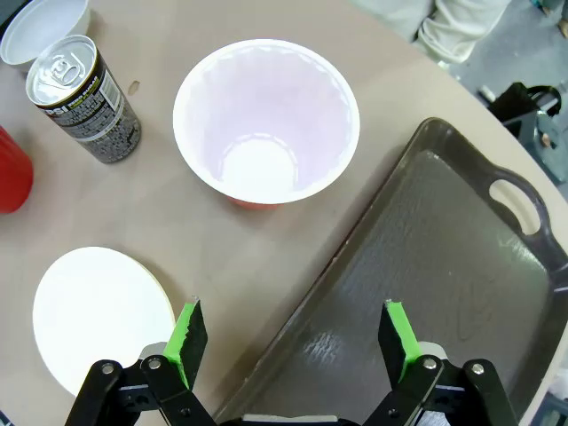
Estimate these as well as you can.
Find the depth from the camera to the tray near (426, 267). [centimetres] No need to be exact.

26 cm

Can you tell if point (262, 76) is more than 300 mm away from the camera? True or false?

false

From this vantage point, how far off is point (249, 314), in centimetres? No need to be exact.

24 cm

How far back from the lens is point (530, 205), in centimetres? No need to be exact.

29 cm

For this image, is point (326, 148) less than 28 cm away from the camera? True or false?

true

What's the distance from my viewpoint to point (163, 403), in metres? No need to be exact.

0.07 m

